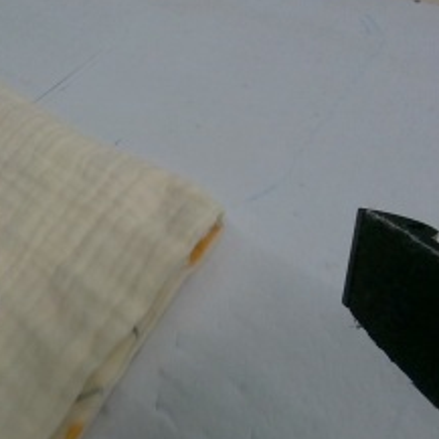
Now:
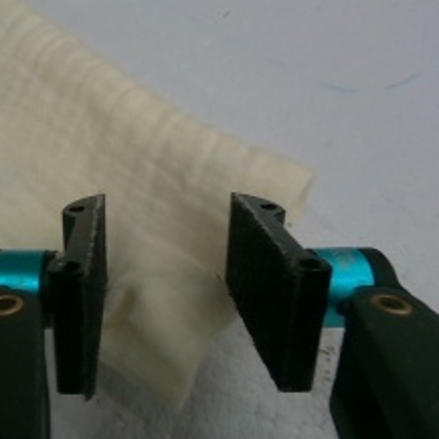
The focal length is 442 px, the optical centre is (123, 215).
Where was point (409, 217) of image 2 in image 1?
[249, 329]
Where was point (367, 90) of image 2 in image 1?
[227, 204]
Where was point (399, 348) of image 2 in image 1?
on the gripper
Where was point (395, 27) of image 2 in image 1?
[260, 136]
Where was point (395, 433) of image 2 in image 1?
on the gripper
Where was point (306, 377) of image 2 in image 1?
on the gripper
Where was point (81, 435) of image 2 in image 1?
out of view
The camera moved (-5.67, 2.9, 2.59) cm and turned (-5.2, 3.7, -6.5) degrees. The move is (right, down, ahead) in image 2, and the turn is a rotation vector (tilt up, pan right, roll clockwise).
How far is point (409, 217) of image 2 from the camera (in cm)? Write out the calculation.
Match in image 1: (249, 329)
Lens distortion: small
With the camera's turn undone = (249, 329) rotated by (5.2, -3.7, 6.5) degrees = (206, 297)
Parallax in x = 206 - 409 = -203 px
Pixels from centre = 206 - 123 = 83 px
Depth = (focal length * move right - pixels from centre * move ahead) / parallax = (442 * (-5.67) - 83 * 2.59) / (-203) = (-2506.14 - 214.97) / (-203) = -2721.11 / (-203) = 13.4 cm
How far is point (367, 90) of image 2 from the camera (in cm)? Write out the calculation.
Match in image 1: (227, 204)
Lens distortion: small
With the camera's turn undone = (227, 204) rotated by (5.2, -3.7, 6.5) degrees = (201, 174)
Parallax in x = 201 - 367 = -166 px
Pixels from centre = 201 - 123 = 78 px
Depth = (focal length * move right - pixels from centre * move ahead) / parallax = (442 * (-5.67) - 78 * 2.59) / (-166) = (-2506.14 - 202.02) / (-166) = -2708.16 / (-166) = 16.3 cm
